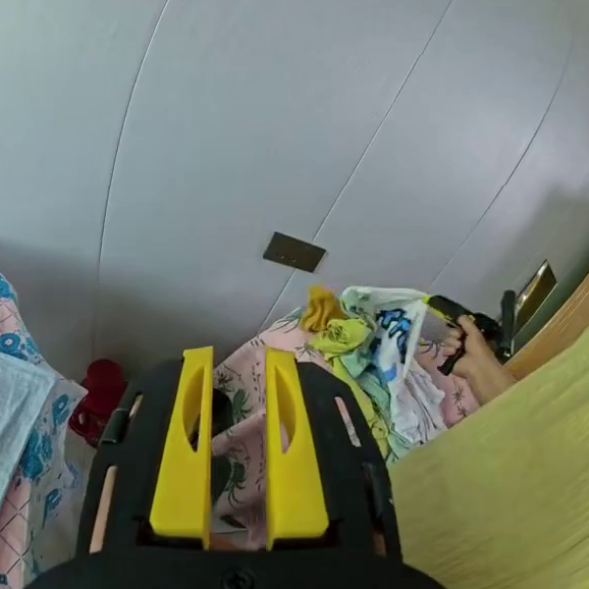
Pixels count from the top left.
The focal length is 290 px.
* **depth reading for point (257, 564):** 0.039 m
* **depth at point (204, 585):** 0.033 m
* **point (326, 571) depth value:** 0.040 m
